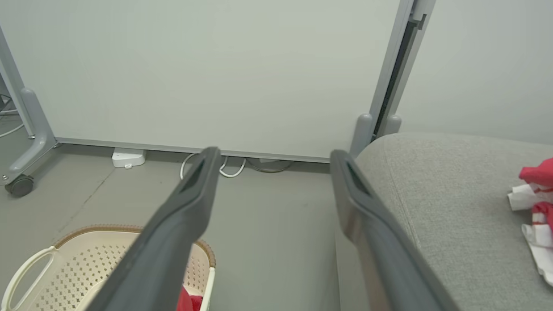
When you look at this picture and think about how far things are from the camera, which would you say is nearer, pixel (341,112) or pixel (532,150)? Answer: pixel (532,150)
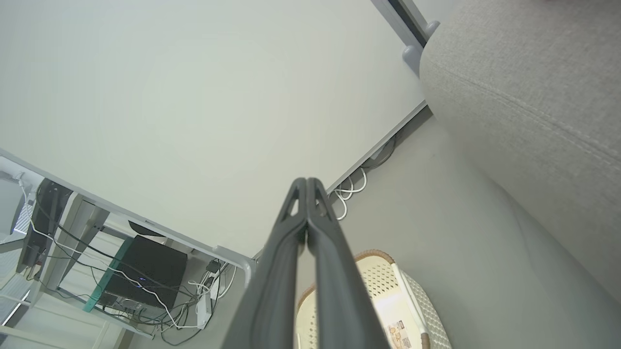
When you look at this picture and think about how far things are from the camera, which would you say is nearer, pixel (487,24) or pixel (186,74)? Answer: pixel (487,24)
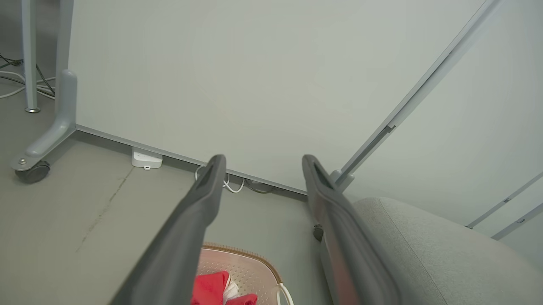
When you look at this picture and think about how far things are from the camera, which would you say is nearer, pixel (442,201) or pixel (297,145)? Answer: pixel (297,145)
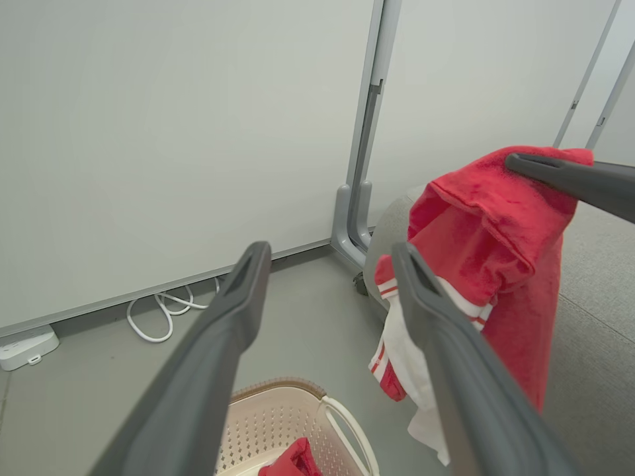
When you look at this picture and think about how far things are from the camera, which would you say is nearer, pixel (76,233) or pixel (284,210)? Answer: pixel (76,233)
